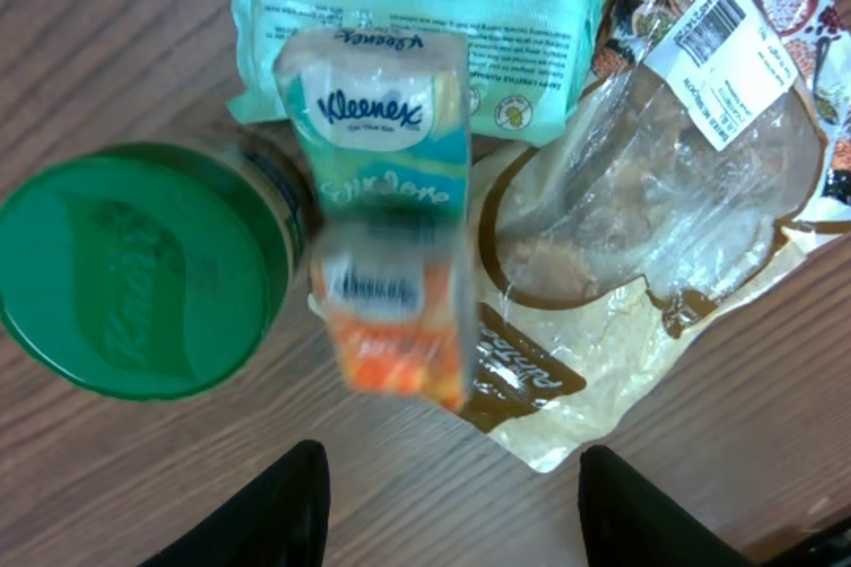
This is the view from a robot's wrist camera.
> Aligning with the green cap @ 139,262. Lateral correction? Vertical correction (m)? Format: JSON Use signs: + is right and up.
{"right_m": -0.077, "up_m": 0.024}
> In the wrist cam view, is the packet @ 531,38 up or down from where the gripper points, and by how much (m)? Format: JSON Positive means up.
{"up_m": 0.074}
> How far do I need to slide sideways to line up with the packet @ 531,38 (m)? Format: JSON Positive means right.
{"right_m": 0.023}
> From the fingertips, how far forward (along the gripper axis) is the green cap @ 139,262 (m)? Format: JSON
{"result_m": 0.041}
